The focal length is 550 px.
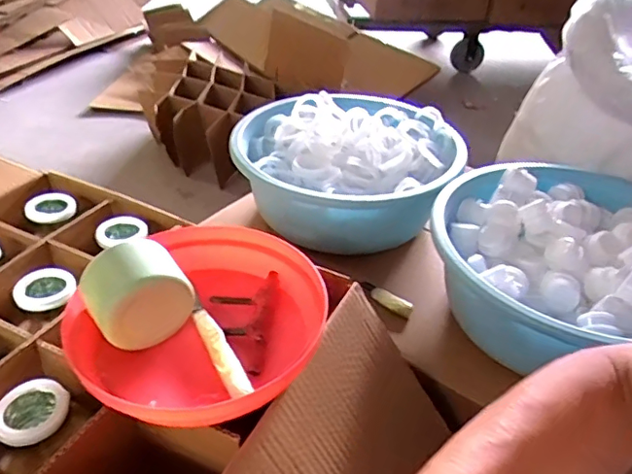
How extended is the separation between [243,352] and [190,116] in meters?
1.353

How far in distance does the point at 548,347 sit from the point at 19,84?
8.306 ft

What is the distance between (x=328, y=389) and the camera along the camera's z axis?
533mm

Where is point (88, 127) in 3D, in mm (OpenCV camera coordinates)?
(-823, -397, 1990)

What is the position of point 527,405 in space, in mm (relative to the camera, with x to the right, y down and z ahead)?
(117, 94, 305)

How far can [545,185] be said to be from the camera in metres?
0.932

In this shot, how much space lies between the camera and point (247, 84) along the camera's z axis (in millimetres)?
1789

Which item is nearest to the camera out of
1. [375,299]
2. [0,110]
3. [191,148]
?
[375,299]

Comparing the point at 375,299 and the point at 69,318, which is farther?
the point at 375,299

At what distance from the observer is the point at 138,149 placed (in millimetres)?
1830

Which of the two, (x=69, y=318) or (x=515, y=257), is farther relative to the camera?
(x=515, y=257)

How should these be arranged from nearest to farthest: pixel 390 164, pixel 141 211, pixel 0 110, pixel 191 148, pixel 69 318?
pixel 69 318, pixel 141 211, pixel 390 164, pixel 191 148, pixel 0 110

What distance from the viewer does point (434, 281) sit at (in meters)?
1.021

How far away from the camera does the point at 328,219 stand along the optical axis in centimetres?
81.1

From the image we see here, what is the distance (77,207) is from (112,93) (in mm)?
1871

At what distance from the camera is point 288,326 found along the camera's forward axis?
1.772 feet

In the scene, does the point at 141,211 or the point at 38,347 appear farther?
the point at 141,211

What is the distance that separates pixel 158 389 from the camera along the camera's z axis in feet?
1.571

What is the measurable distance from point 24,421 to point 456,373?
51.5cm

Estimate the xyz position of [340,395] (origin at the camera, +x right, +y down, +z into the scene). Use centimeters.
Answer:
(2.5, 15.8, 54.6)

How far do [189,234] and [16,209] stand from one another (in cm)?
27.4

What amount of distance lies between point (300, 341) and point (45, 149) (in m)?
1.664

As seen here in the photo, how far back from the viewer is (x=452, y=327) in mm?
759
